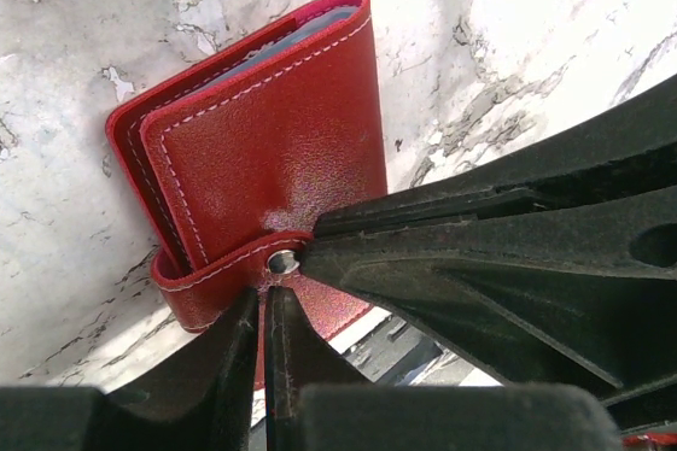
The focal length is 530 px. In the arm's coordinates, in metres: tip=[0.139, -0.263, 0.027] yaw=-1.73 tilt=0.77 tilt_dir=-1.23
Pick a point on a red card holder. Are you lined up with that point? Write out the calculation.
Red card holder: pixel (250, 147)
Spot straight below the gripper: (222, 266)
Error right in the picture: about -0.003 m
Error up in the picture: about 0.046 m
Picture right, in the arm's axes = (cos(yaw), sin(yaw)) = (cos(-1.73), sin(-1.73)) = (-0.159, -0.987)
Picture up, in the arm's axes = (-sin(yaw), cos(yaw)) = (0.987, -0.159)
Move = error right * picture right + error up * picture up = -0.003 * (-0.159, -0.987) + 0.046 * (0.987, -0.159) = (0.046, -0.004) m
Goal = tip + move = (0.139, -0.263) + (0.046, -0.004) = (0.185, -0.267) m
Distance to move = sqrt(0.046^2 + (-0.004)^2) = 0.046 m
Lined up (within 0.02 m)? 0.046 >= 0.02, so no
